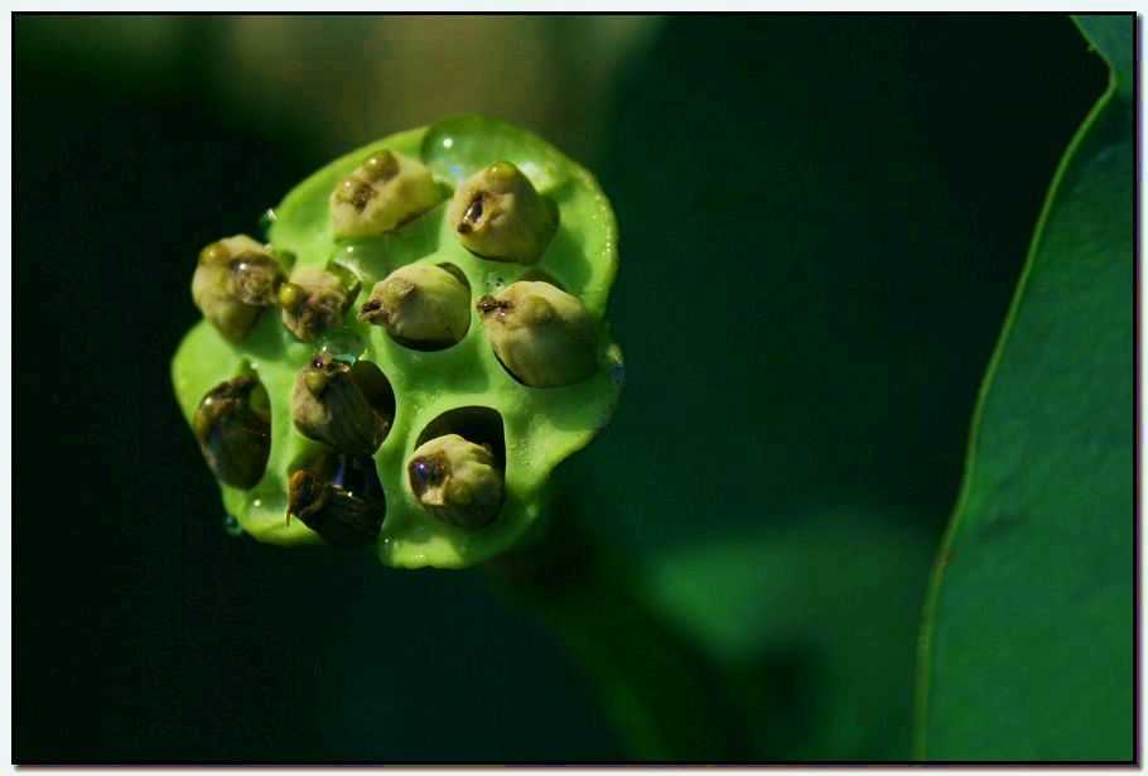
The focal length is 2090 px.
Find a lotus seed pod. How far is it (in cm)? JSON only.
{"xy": [418, 351], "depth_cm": 29.4}
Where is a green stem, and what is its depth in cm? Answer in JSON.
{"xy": [621, 644], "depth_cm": 35.5}
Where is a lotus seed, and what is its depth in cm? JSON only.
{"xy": [502, 216], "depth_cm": 29.1}
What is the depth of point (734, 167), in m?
0.423
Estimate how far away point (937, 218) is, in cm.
40.4
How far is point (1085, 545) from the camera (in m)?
0.293
